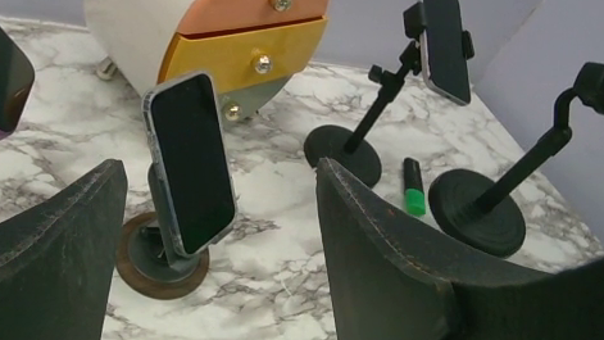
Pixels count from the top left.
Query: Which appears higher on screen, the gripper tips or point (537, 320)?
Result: the gripper tips
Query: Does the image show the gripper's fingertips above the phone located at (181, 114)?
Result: no
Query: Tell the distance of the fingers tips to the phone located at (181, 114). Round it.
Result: 26 cm
